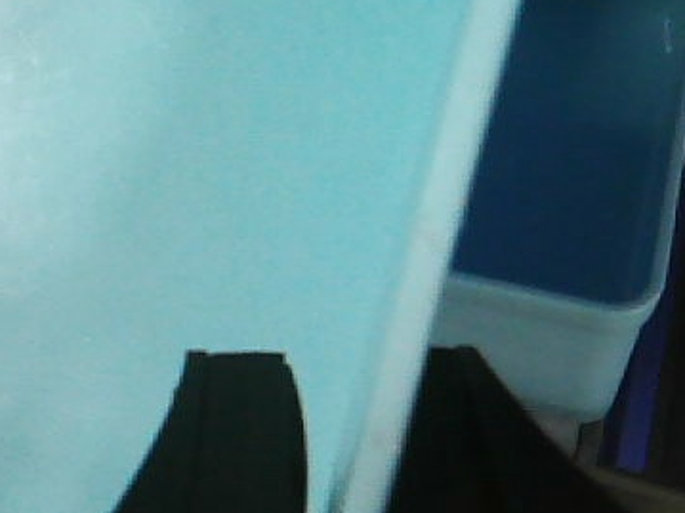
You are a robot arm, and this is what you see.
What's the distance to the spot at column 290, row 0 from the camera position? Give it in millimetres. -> 177 mm
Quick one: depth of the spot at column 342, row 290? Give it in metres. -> 0.171 m
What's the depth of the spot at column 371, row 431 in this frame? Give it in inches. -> 3.7 in
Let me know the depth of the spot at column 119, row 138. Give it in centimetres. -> 18.6 cm
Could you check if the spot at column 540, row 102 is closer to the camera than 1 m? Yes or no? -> yes
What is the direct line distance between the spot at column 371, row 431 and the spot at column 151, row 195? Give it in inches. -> 4.1 in
